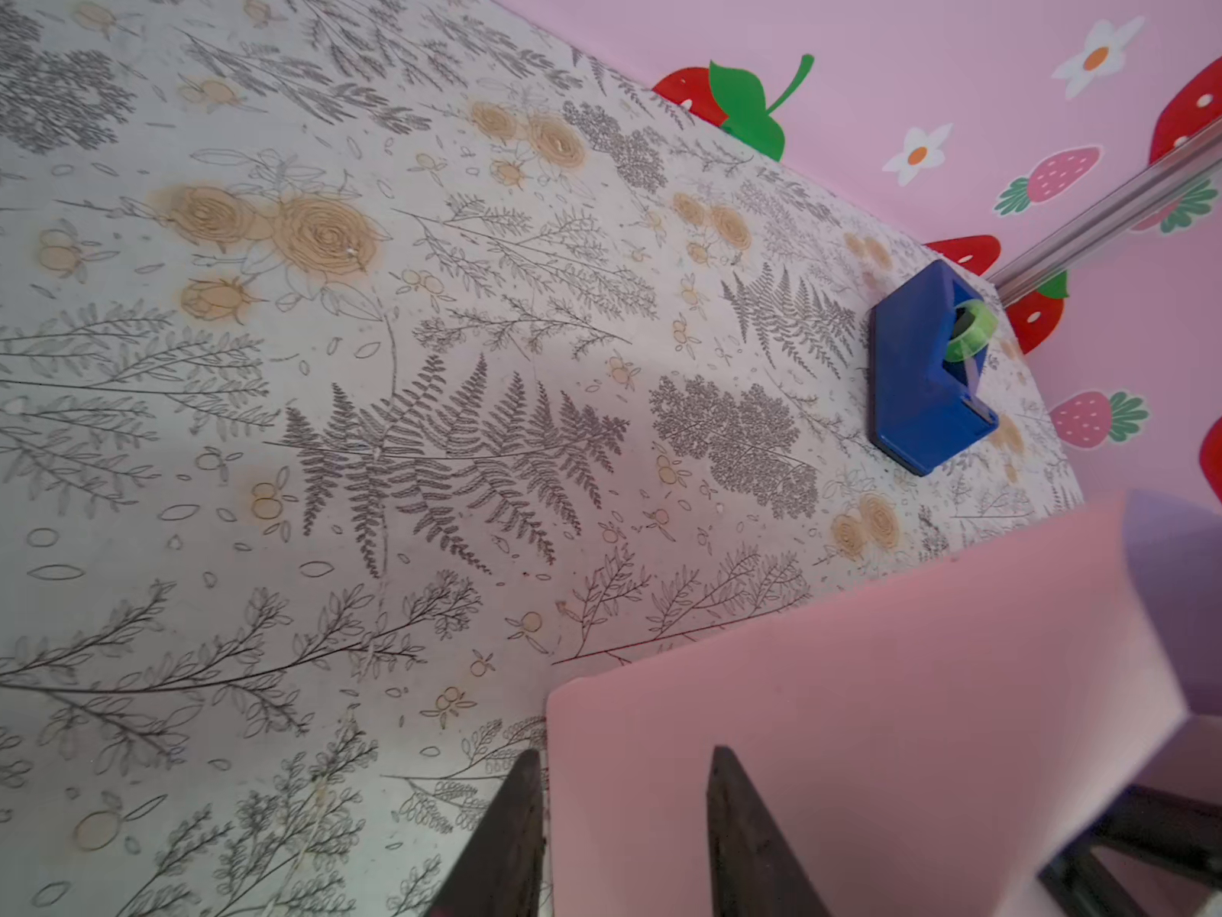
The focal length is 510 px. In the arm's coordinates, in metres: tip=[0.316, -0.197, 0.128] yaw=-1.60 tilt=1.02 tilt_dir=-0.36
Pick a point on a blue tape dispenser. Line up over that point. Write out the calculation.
Blue tape dispenser: pixel (932, 326)
Going straight down, the gripper lands at: (466, 773)
Offset right in the picture ≈ 0.300 m
Offset up in the picture ≈ 0.279 m
Picture right, in the arm's axes = (cos(yaw), sin(yaw)) = (cos(-1.60), sin(-1.60)) = (-0.029, -1.000)
Picture up, in the arm's axes = (-sin(yaw), cos(yaw)) = (1.000, -0.029)
Move = offset right × picture right + offset up × picture up = 0.300 × (-0.029, -1.000) + 0.279 × (1.000, -0.029) = (0.270, -0.308) m
New position = tip + move = (0.316, -0.197) + (0.270, -0.308) = (0.586, -0.505) m
Length of the move = √(0.270² + (-0.308)²) = 0.410 m
Lined up before the move (within 0.02 m)? 0.410 ≥ 0.02, so no
